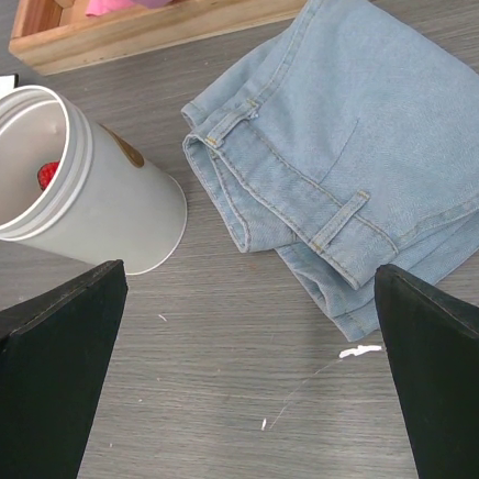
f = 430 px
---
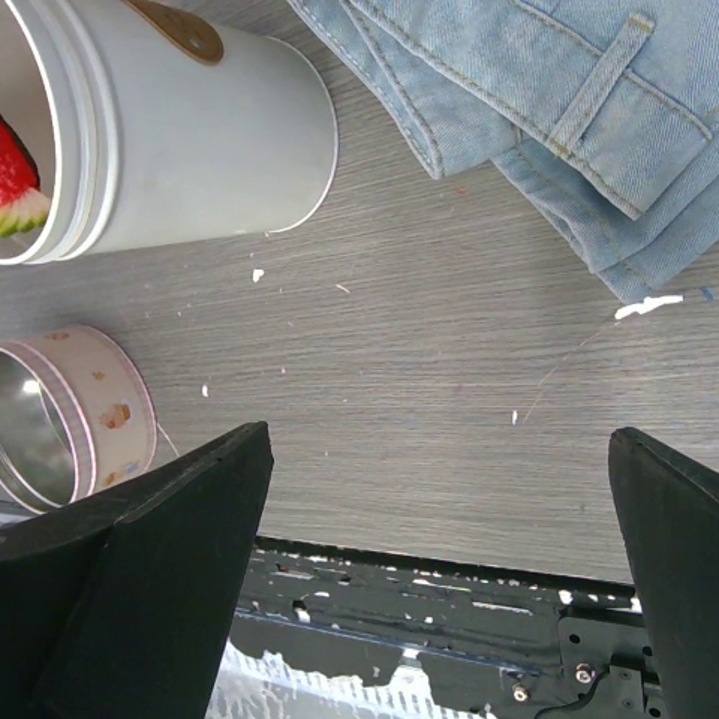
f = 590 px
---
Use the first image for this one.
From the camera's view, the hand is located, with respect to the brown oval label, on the right.
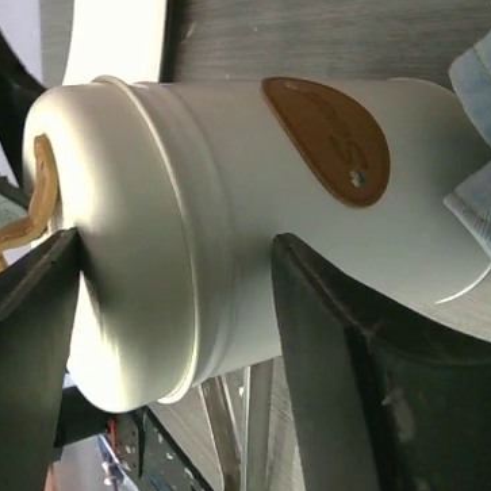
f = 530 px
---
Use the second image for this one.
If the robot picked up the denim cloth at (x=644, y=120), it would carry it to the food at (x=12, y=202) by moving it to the left in the frame.
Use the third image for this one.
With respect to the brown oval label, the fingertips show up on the left side of the frame.
